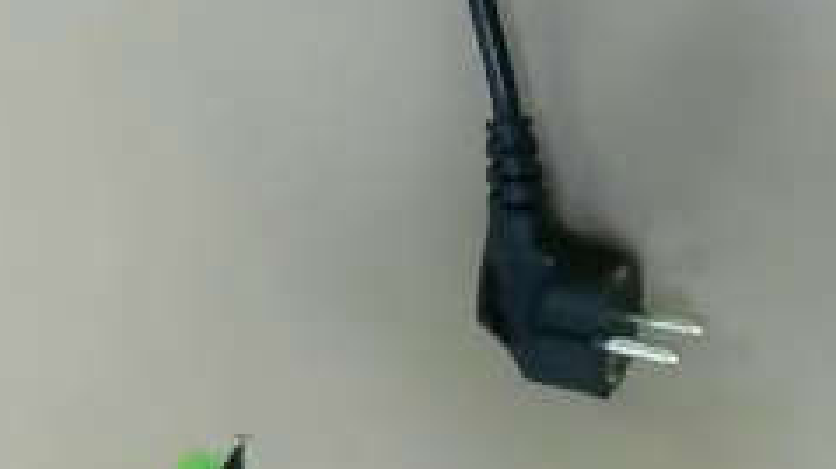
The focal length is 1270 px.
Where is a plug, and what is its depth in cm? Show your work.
Location: (557, 292)
Endpoints: (486, 325), (588, 239)
Size in pixels = sqrt((588 - 486)^2 + (325 - 239)^2) = 133 px
Real size ≈ 3.3 cm
Depth = focal length * real size / size in pixels = 1270 * 3.3 / 133 = 31.5 cm
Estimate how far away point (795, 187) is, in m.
0.314
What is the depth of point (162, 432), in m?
0.341
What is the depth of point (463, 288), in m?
0.326
